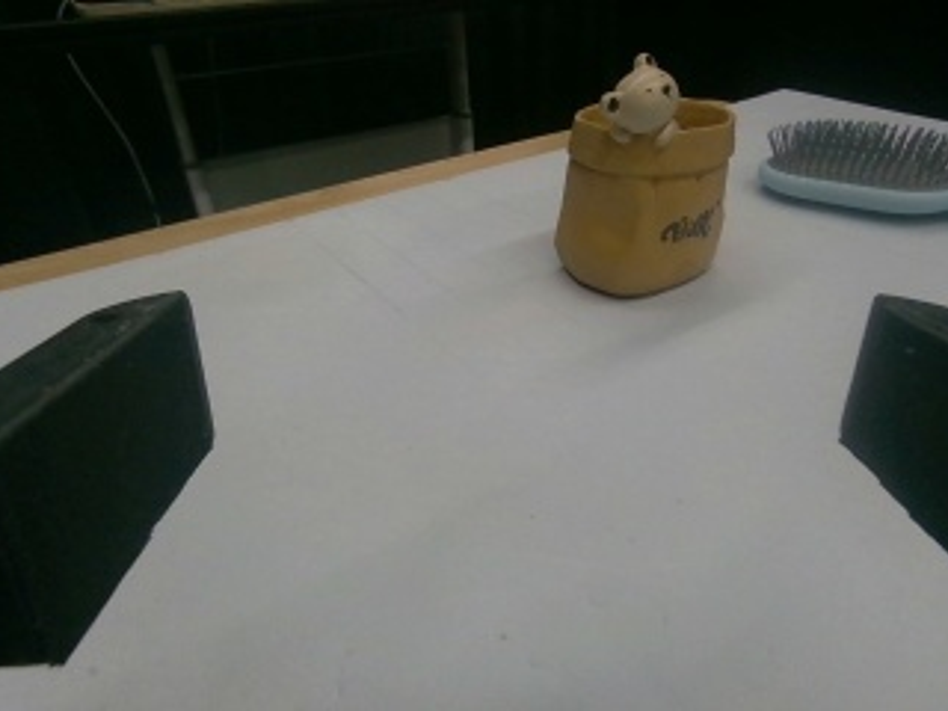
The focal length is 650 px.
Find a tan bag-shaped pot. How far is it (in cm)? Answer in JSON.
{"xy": [644, 199], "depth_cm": 28.6}
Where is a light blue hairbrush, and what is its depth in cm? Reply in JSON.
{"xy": [943, 176], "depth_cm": 37.3}
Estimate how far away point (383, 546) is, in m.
0.193
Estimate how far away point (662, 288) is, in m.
0.312
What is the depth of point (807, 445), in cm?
22.3
